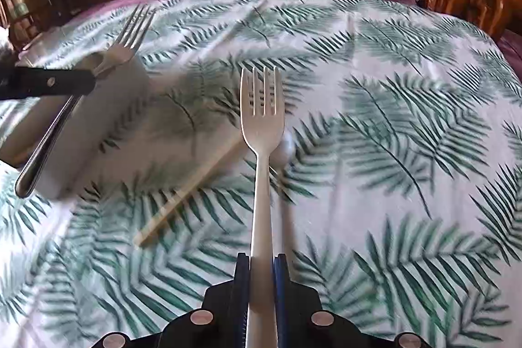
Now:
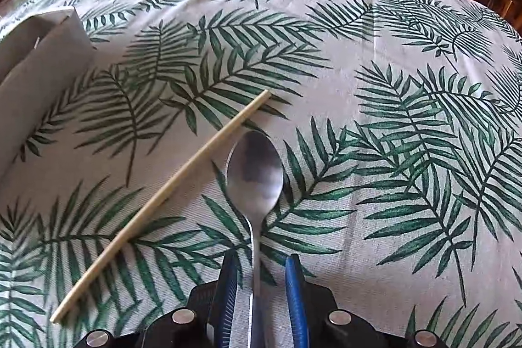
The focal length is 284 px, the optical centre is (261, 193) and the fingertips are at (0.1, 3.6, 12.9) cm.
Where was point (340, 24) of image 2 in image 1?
[329, 52]
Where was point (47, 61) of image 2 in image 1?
[120, 84]
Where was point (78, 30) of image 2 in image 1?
[140, 64]
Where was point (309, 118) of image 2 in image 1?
[308, 113]
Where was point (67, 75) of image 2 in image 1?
[132, 96]
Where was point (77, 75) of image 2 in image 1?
[140, 96]
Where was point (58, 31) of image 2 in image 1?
[127, 64]
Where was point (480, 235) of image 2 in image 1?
[436, 173]
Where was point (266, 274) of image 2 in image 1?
[285, 196]
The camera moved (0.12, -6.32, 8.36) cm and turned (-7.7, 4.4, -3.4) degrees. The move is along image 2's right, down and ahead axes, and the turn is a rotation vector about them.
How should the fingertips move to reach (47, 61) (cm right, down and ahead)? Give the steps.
In image 1: (120, 84)
Lens distortion: too large to triangulate
Depth by eye ≈ 16.2 cm
Right of the camera ≈ -17.3 cm
Down from the camera ≈ -10.7 cm
From the fingertips = (right, down, depth) - fingertips = (-17.3, -10.7, 16.2) - (0.1, 3.6, 12.9) = (-17.4, -14.3, 3.3) cm
If I closed now, would that point be between the fingertips? no
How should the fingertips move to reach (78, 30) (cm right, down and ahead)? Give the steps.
In image 1: (140, 64)
Lens distortion: too large to triangulate
Depth by eye ≈ 17.8 cm
Right of the camera ≈ -16.0 cm
Down from the camera ≈ -14.3 cm
From the fingertips = (right, down, depth) - fingertips = (-16.0, -14.3, 17.8) - (0.1, 3.6, 12.9) = (-16.1, -17.9, 4.9) cm
If I closed now, would that point be between the fingertips? no
